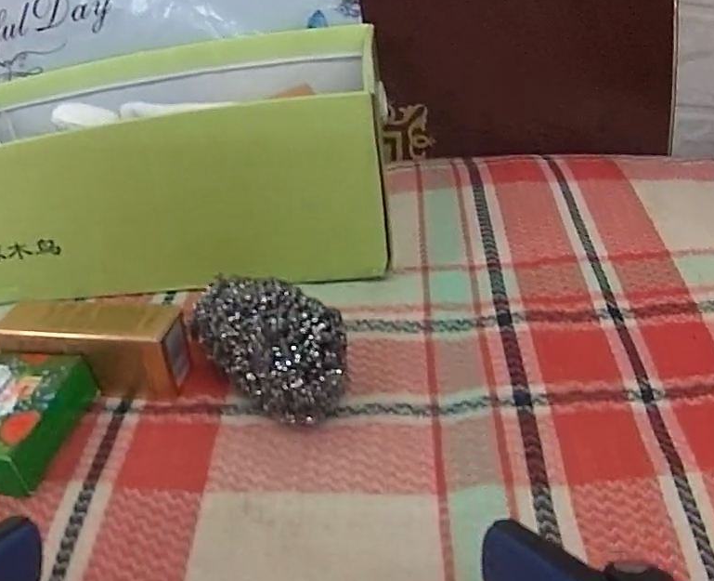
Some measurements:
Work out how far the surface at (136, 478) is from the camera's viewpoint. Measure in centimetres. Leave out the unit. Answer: 22.7
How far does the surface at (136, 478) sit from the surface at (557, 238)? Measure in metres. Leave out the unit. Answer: 0.231
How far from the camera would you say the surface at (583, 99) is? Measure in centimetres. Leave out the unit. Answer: 43.2
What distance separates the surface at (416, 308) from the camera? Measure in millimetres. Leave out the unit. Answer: 306
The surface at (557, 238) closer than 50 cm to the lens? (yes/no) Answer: Yes.
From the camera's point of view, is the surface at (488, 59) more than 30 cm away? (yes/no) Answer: Yes.
